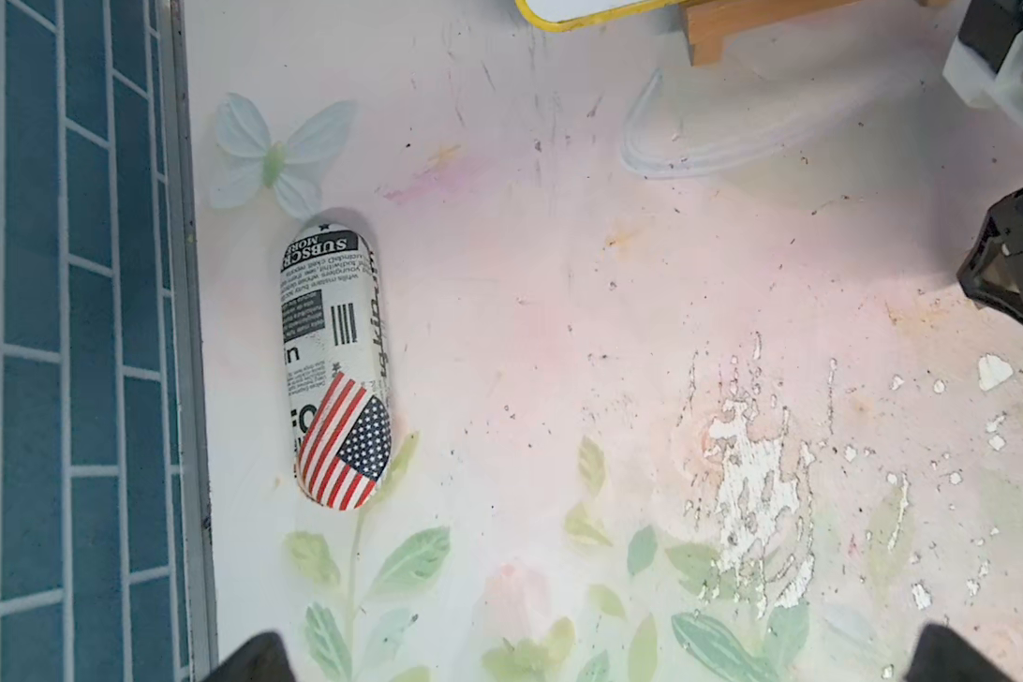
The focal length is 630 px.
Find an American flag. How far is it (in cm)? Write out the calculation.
Position in the image: (335, 358)
Opposite edges: (284, 371), (387, 362)
Size in pixels = sqrt((387 - 284)^2 + (371 - 362)^2) = 103 px
Physical size: about 6.3 cm
Distance from the camera = focal length * physical size / size in pixels = 630 * 6.3 / 103 = 38.5 cm
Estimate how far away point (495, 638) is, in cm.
36.1
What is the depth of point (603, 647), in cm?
35.3
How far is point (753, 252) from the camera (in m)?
0.393
